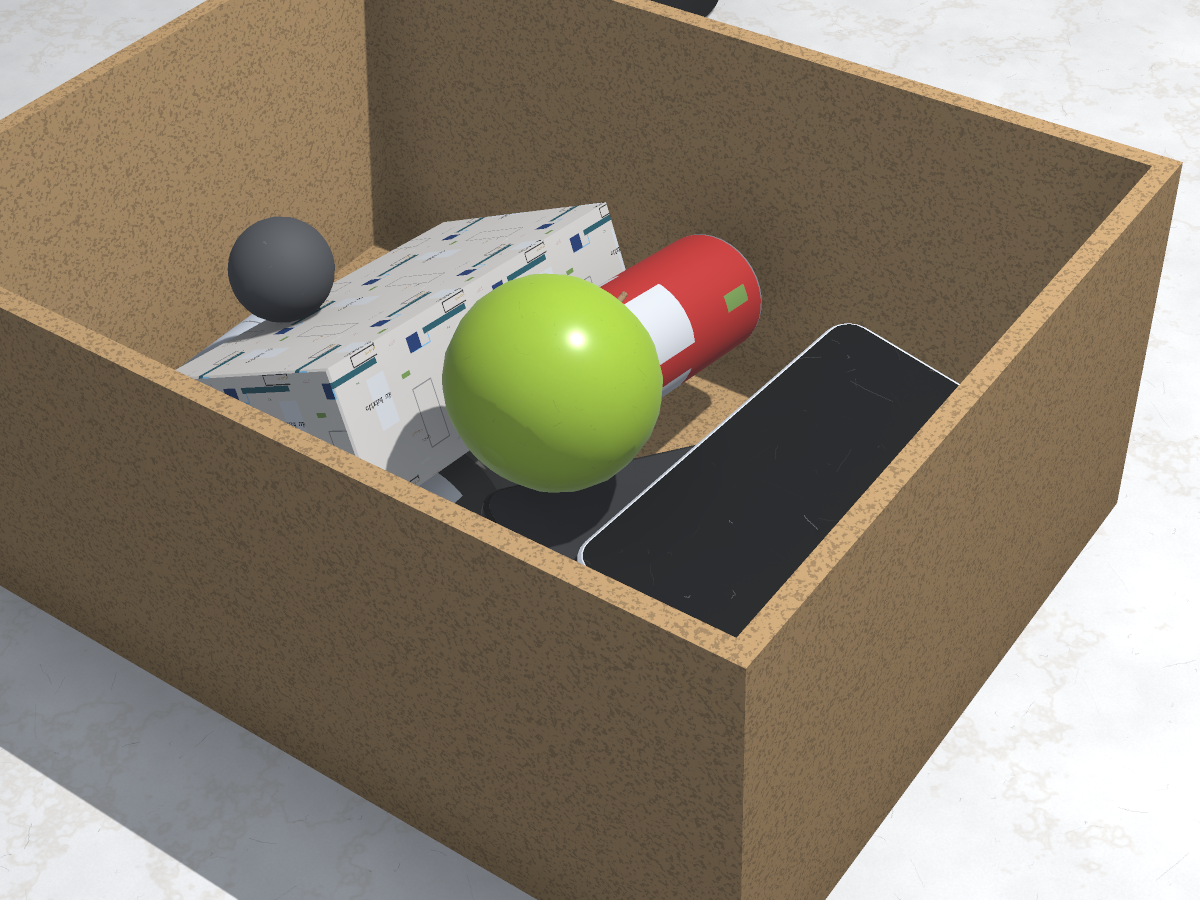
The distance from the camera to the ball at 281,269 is 749 mm.
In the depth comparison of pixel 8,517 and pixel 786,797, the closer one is pixel 786,797.
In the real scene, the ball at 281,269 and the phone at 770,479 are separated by 211 mm, point to point.
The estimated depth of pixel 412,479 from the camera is 722 mm.
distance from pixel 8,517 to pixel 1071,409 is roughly 412 mm
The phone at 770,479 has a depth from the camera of 698 mm.
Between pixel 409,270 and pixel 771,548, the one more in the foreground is pixel 771,548.
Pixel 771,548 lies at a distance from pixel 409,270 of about 219 mm.
